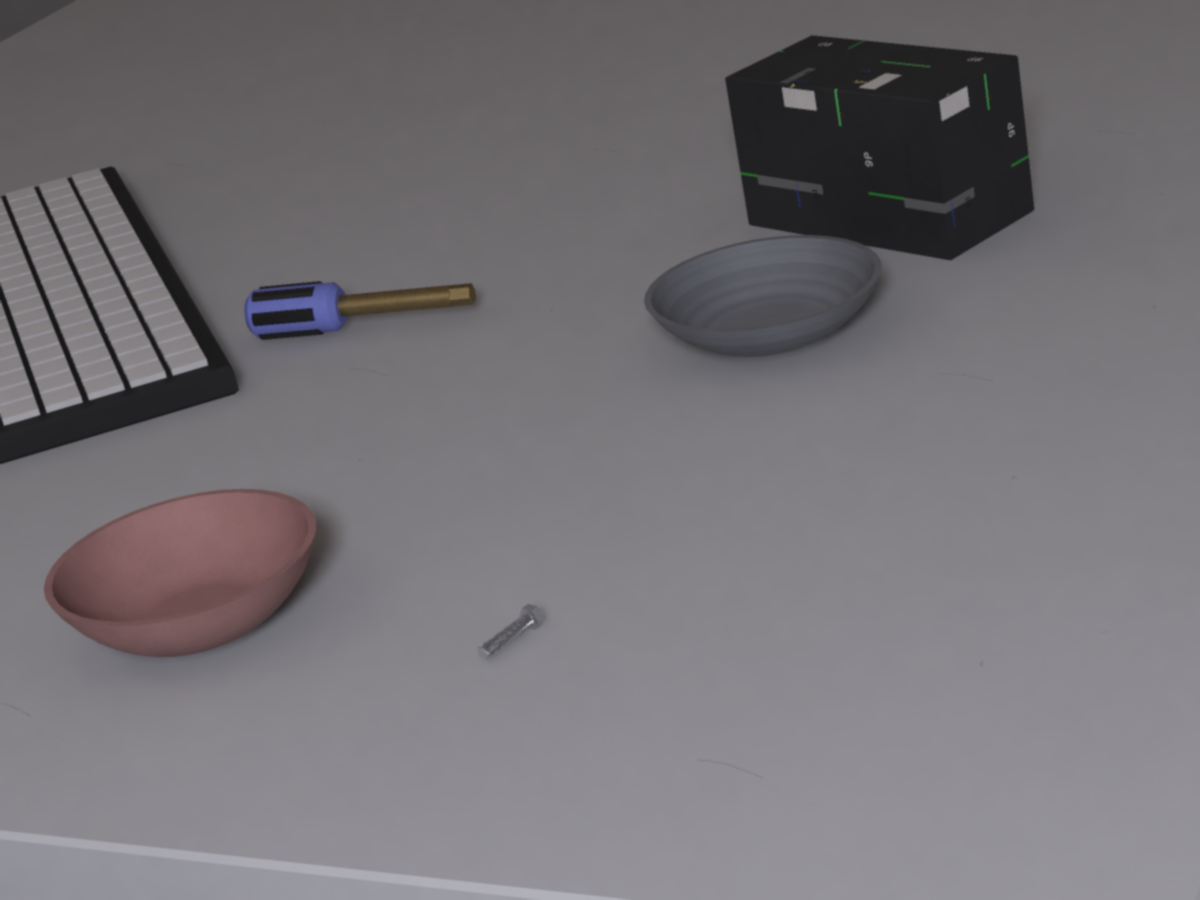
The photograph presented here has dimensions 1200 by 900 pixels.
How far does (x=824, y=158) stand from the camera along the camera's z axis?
108.3cm

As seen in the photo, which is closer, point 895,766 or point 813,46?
point 895,766

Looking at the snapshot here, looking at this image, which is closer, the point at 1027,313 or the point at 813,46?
the point at 1027,313

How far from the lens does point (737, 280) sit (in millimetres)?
1048

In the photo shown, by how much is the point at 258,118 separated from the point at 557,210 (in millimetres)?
320

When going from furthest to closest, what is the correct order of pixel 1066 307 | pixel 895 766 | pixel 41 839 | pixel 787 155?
pixel 787 155 > pixel 1066 307 > pixel 41 839 > pixel 895 766

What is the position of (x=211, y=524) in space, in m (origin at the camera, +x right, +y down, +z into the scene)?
(-0.147, 0.028, 0.903)

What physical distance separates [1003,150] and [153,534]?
41.8 centimetres

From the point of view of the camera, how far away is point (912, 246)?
106.7cm

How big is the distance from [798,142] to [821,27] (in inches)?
13.49

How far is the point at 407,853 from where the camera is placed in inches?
28.19

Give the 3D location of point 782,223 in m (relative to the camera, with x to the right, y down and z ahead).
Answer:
(0.085, -0.106, 1.121)

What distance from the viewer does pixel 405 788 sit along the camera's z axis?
2.456 ft

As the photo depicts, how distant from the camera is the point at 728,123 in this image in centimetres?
128.3

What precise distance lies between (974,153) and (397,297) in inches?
10.53

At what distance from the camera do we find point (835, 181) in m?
1.084

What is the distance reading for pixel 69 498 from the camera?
99.5cm
